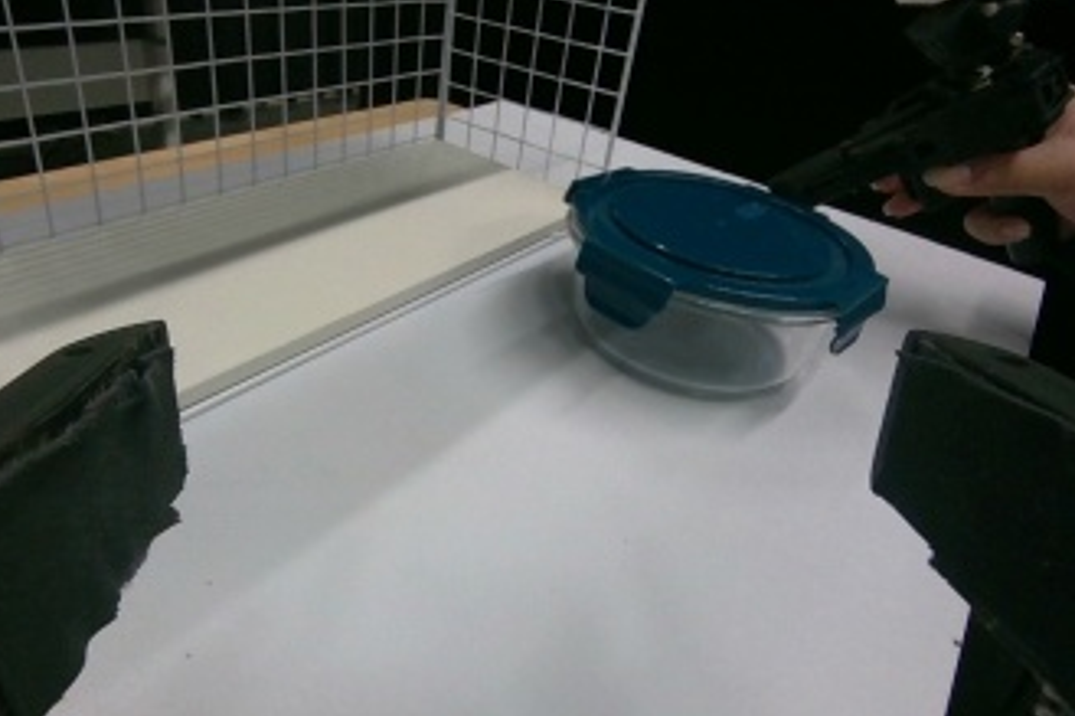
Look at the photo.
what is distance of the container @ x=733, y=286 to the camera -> roughly 12.0 in
